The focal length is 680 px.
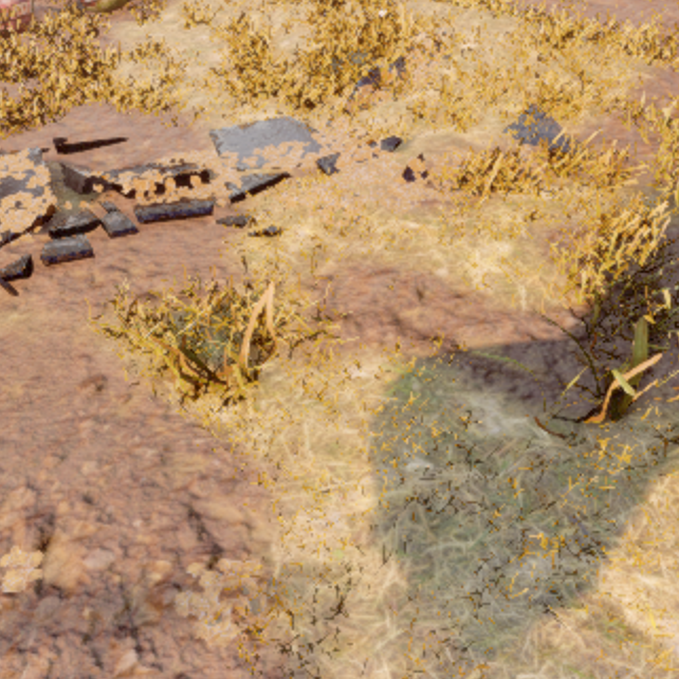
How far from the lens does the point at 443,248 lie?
796cm

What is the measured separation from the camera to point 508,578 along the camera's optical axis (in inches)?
183

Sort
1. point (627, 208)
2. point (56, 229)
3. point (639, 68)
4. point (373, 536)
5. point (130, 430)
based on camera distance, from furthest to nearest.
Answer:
1. point (639, 68)
2. point (56, 229)
3. point (627, 208)
4. point (130, 430)
5. point (373, 536)

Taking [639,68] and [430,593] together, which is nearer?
[430,593]

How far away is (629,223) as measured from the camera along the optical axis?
769 cm

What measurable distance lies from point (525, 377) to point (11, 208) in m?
7.20

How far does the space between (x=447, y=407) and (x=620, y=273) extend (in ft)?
8.86

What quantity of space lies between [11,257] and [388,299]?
4.96 metres

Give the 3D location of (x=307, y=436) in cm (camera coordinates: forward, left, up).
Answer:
(580, 30, -85)

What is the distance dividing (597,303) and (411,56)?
7.16 meters

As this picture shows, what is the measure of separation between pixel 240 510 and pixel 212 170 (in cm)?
657

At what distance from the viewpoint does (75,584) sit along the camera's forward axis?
4.42m

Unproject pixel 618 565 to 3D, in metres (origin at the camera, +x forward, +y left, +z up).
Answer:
(4.66, -1.77, -1.50)

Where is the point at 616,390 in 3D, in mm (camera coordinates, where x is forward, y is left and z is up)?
(5617, -2056, -426)

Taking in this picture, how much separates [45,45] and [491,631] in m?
16.2

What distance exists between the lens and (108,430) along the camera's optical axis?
5.85m

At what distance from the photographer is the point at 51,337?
7116mm

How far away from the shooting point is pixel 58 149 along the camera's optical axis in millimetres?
10809

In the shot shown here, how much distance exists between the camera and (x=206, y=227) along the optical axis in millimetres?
8927

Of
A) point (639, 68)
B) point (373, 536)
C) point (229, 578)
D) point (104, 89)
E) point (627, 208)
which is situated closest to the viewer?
point (229, 578)

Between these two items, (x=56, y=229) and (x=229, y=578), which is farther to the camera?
(x=56, y=229)

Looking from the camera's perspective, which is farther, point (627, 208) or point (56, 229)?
point (56, 229)

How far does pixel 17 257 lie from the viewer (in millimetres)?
8428
